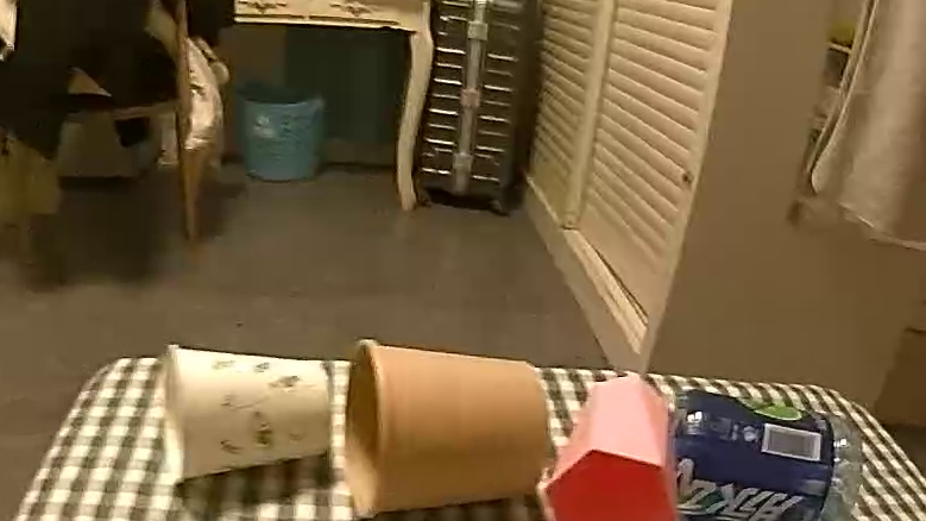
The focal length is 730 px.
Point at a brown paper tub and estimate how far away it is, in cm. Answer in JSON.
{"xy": [438, 427], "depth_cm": 34.3}
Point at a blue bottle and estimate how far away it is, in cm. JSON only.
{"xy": [748, 465], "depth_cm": 35.2}
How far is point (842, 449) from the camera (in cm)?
34.6
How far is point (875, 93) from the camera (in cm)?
100.2
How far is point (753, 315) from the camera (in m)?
1.262
